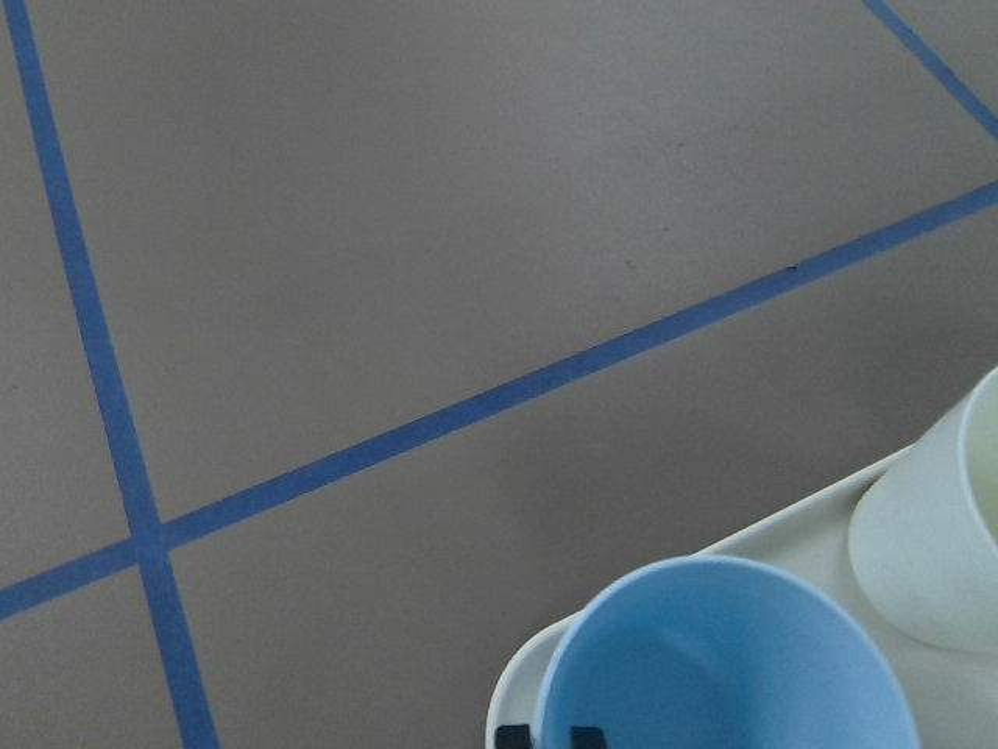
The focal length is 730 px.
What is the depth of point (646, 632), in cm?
21.8
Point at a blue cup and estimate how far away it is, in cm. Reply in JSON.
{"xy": [702, 651], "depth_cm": 21.6}
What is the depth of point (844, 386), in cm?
27.6
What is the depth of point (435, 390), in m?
0.272
